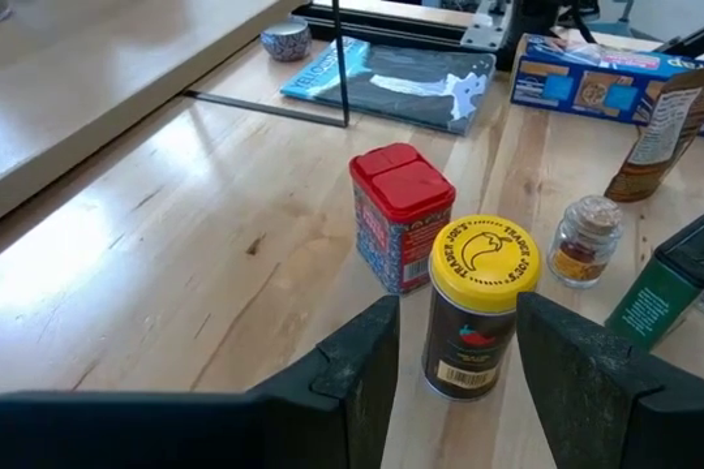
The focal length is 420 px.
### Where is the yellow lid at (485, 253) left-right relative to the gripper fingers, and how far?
Right by 0.021 m

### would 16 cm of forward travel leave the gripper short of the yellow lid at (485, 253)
No

